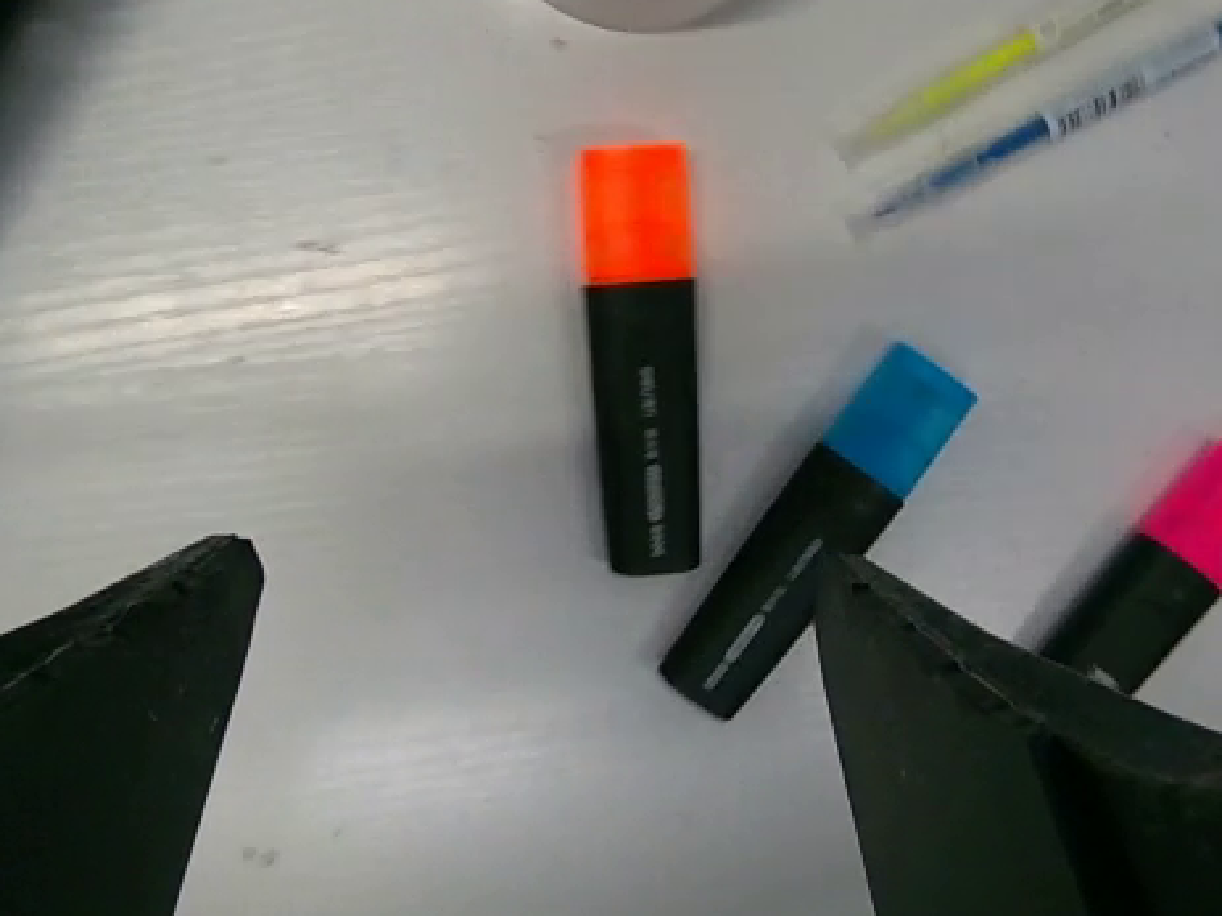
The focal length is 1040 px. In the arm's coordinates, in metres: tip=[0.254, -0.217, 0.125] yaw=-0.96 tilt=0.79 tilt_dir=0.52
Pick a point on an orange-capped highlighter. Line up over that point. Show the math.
Orange-capped highlighter: pixel (637, 188)
Where the gripper would land: (505, 478)
Error right in the picture ≈ 0.030 m
Error up in the picture ≈ 0.071 m
Picture right, in the arm's axes = (cos(yaw), sin(yaw)) = (cos(-0.96), sin(-0.96)) = (0.574, -0.819)
Picture up, in the arm's axes = (-sin(yaw), cos(yaw)) = (0.819, 0.574)
Move = error right * picture right + error up * picture up = 0.030 * (0.574, -0.819) + 0.071 * (0.819, 0.574) = (0.075, 0.016) m
New position = tip + move = (0.254, -0.217) + (0.075, 0.016) = (0.329, -0.201) m
Length of the move = sqrt(0.075^2 + 0.016^2) = 0.077 m
Lined up already (within 0.02 m)? 0.077 >= 0.02, so no
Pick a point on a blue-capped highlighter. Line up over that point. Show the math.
Blue-capped highlighter: pixel (896, 426)
Where the gripper would land: (505, 478)
Error right in the picture ≈ 0.096 m
Error up in the picture ≈ 0.015 m
Picture right, in the arm's axes = (cos(yaw), sin(yaw)) = (cos(-0.96), sin(-0.96)) = (0.574, -0.819)
Picture up, in the arm's axes = (-sin(yaw), cos(yaw)) = (0.819, 0.574)
Move = error right * picture right + error up * picture up = 0.096 * (0.574, -0.819) + 0.015 * (0.819, 0.574) = (0.067, -0.070) m
New position = tip + move = (0.254, -0.217) + (0.067, -0.070) = (0.321, -0.287) m
Length of the move = sqrt(0.067^2 + (-0.070)^2) = 0.097 m
Lined up already (within 0.02 m)? 0.097 >= 0.02, so no
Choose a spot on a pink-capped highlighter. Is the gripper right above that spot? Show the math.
Pink-capped highlighter: pixel (1218, 513)
Where the gripper would land: (505, 478)
Error right in the picture ≈ 0.182 m
Error up in the picture ≈ -0.007 m
Picture right, in the arm's axes = (cos(yaw), sin(yaw)) = (cos(-0.96), sin(-0.96)) = (0.574, -0.819)
Picture up, in the arm's axes = (-sin(yaw), cos(yaw)) = (0.819, 0.574)
Move = error right * picture right + error up * picture up = 0.182 * (0.574, -0.819) + (-0.007) * (0.819, 0.574) = (0.099, -0.153) m
New position = tip + move = (0.254, -0.217) + (0.099, -0.153) = (0.353, -0.370) m
Length of the move = sqrt(0.099^2 + (-0.153)^2) = 0.182 m
Lined up (within 0.02 m)? 0.182 >= 0.02, so no
